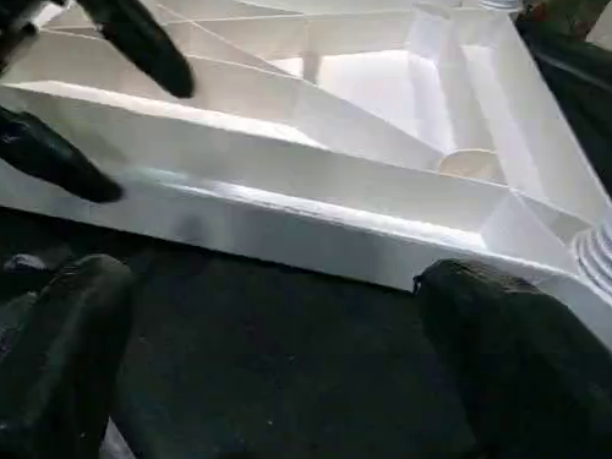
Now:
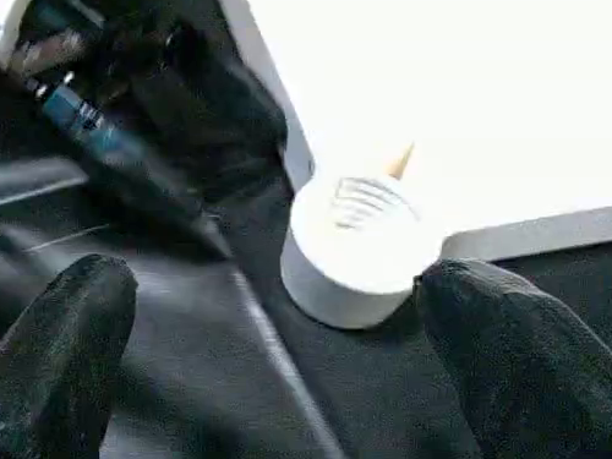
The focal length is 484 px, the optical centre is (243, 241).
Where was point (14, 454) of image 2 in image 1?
on the gripper
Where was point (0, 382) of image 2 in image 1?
on the gripper
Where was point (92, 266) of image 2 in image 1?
on the gripper
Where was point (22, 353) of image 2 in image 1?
on the gripper
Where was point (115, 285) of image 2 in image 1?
on the gripper
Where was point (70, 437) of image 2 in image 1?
on the gripper
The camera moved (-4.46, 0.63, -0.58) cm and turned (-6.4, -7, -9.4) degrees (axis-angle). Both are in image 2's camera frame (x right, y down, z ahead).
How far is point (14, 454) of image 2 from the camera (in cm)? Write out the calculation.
Match in image 1: it moves with the camera, so can't triangulate
Depth ≈ 5.9 cm
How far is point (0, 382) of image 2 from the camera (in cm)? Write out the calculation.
Match in image 1: it moves with the camera, so can't triangulate
Depth ≈ 6.4 cm
